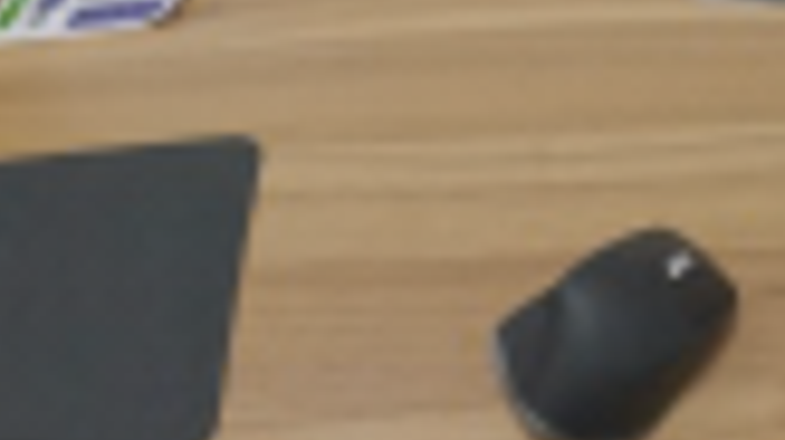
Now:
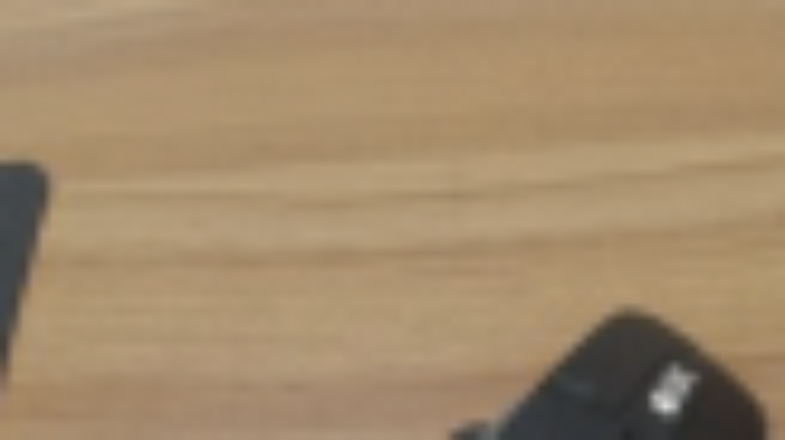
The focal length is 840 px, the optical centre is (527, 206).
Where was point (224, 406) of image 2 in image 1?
[401, 274]
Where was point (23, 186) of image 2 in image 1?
[240, 151]
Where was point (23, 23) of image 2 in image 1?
[215, 45]
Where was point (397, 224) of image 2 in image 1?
[504, 174]
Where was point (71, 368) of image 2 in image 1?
[293, 256]
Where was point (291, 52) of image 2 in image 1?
[425, 71]
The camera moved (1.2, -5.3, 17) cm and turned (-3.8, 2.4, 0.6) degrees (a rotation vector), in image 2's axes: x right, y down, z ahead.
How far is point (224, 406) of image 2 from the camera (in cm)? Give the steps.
Match in image 1: (401, 274)
Lens distortion: too large to triangulate
Estimated depth ≈ 23.5 cm
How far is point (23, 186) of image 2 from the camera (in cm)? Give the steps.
Match in image 1: (240, 151)
Lens distortion: too large to triangulate
Estimated depth ≈ 28.7 cm
